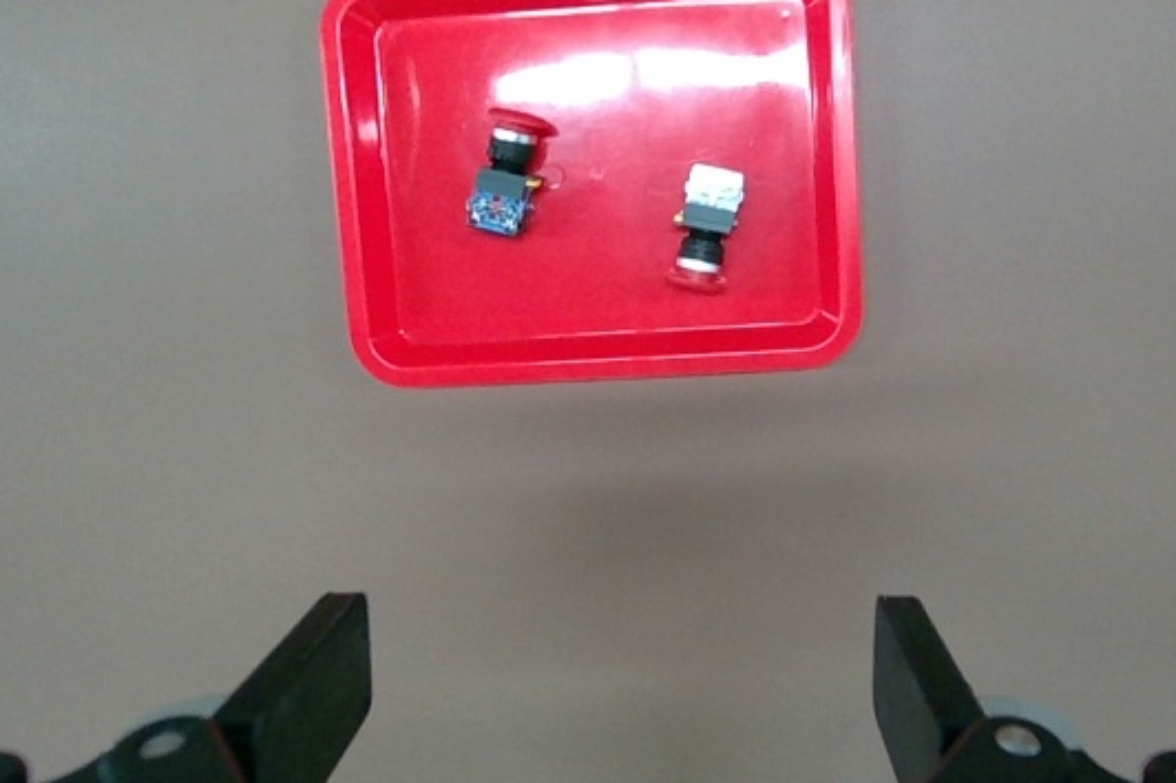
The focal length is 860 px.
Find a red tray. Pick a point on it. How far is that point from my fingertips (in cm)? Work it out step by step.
Where the fingertips would meet: at (625, 614), depth ≈ 16.4 cm
Red tray: at (664, 60), depth ≈ 55.7 cm
Forward = object depth - fingertip depth = 55.7 - 16.4 = 39.3 cm
Right of the fingertips ≈ 0.1 cm
Down from the fingertips ≈ -21.1 cm
Distance = √(forward² + right² + down²) = √(39.3² + 0.1² + (-21.1)²) = 44.6 cm
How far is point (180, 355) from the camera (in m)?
0.593
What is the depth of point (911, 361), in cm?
57.4
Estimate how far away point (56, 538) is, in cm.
61.2
